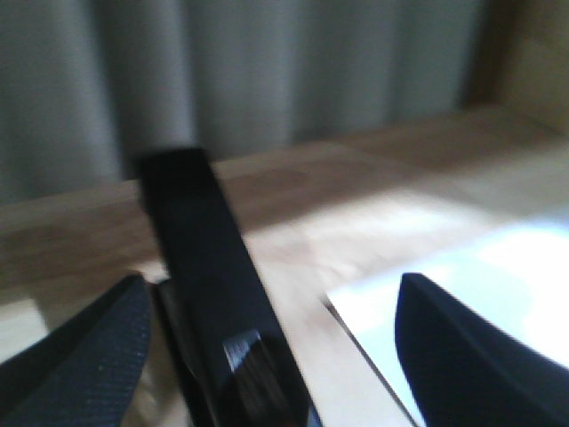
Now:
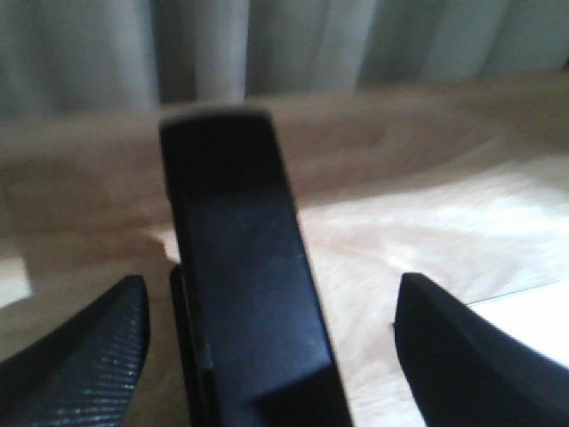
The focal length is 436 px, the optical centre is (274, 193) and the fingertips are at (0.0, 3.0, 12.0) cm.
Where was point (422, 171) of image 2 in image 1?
[336, 198]
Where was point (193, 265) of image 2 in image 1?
[169, 247]
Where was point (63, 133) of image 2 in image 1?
[51, 209]
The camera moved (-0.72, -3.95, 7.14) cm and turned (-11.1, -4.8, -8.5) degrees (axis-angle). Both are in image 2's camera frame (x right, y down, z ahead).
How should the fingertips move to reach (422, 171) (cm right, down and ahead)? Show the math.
Same point in image 1: (336, 198)
Lens distortion: small
Without the rotation = (336, 198) rotated by (11.1, 4.8, 8.5) degrees = (380, 125)
Shift in y = 125 - 171 = -46 px
Pixels from centre = 125 - 193 = -68 px
Depth = (focal length · move down - pixels from centre · move ahead) / shift = (436 · (-3.95) - (-68) · 7.14) / (-46) = (-1722.2 - (-485.52)) / (-46) = -1236.68 / (-46) = 26.9 cm
Right of the camera = (x - centre x) · depth / focal length = (422 - 274) · 26.9 / 436 = 9.1 cm
Down from the camera = (y - centre y) · depth / focal length = (171 - 193) · 26.9 / 436 = -1.4 cm
From the fingertips = (right, down, depth) - fingertips = (9.1, -1.4, 26.9) - (0.0, 3.0, 12.0) = (9.1, -4.4, 14.9) cm
If I closed now, would that point be between the fingertips? no
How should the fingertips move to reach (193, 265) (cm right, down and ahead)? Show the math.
Same point in image 1: (169, 247)
Lens distortion: small
Without the rotation = (169, 247) rotated by (11.1, 4.8, 8.5) degrees = (207, 149)
Shift in y = 149 - 265 = -116 px
Pixels from centre = 149 - 193 = -44 px
Depth = (focal length · move down - pixels from centre · move ahead) / shift = (436 · (-3.95) - (-44) · 7.14) / (-116) = (-1722.2 - (-314.16)) / (-116) = -1408.04 / (-116) = 12.1 cm
Right of the camera = (x - centre x) · depth / focal length = (193 - 274) · 12.1 / 436 = -2.2 cm
Down from the camera = (y - centre y) · depth / focal length = (265 - 193) · 12.1 / 436 = 2.0 cm
From the fingertips = (right, down, depth) - fingertips = (-2.2, 2.0, 12.1) - (0.0, 3.0, 12.0) = (-2.2, -1.0, 0.1) cm
If I closed now, would that point be between the fingertips? maybe
